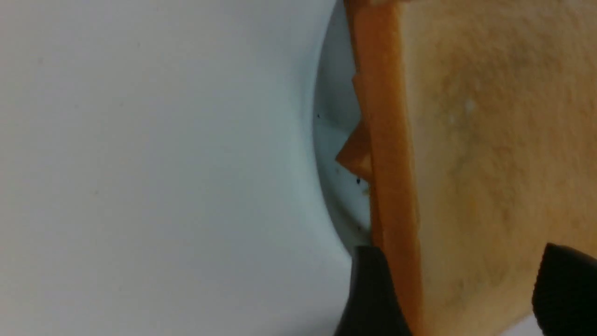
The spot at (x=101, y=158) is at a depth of 14 centimeters.
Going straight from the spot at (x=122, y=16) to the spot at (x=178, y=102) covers 3 centimeters.
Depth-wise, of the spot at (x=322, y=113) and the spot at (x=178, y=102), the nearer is the spot at (x=178, y=102).
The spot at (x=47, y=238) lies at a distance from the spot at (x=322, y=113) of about 11 centimeters.
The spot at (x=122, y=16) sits 14 centimeters from the camera.
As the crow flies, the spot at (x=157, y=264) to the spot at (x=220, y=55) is 8 centimeters.
